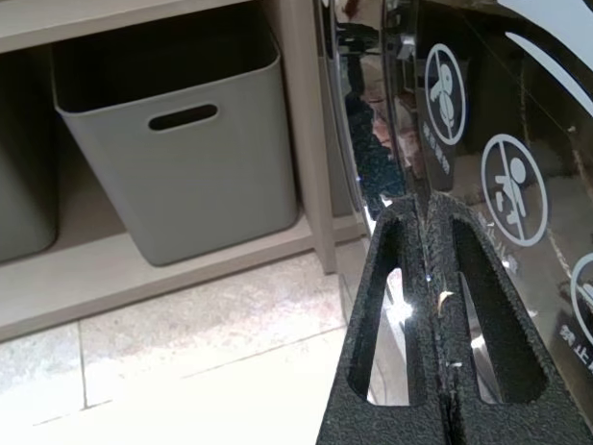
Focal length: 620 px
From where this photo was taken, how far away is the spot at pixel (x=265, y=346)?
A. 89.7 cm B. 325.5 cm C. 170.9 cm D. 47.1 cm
A.

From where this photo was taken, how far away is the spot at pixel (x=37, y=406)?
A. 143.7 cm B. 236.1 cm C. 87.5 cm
C.

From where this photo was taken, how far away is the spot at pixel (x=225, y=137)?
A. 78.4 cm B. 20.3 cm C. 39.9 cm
A.

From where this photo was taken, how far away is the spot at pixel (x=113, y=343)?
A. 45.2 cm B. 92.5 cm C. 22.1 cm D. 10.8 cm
B.

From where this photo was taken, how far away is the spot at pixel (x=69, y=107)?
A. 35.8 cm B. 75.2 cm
B.

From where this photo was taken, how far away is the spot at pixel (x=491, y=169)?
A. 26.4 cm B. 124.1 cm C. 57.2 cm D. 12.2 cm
A.

